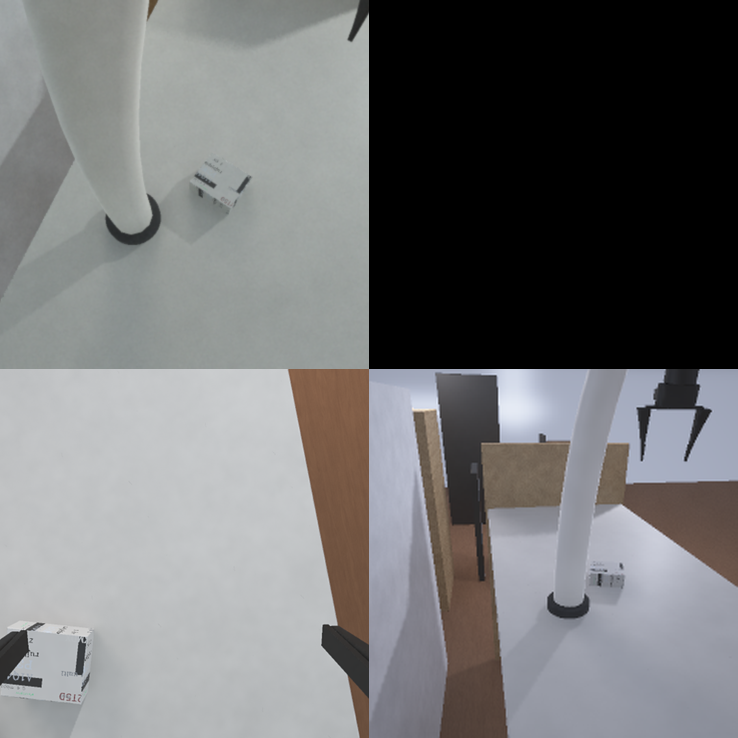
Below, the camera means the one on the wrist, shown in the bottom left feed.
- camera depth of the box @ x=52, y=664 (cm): 36.9
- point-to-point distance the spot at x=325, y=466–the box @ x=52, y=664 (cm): 108.2
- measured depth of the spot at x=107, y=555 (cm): 40.2
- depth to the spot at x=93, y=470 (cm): 39.9
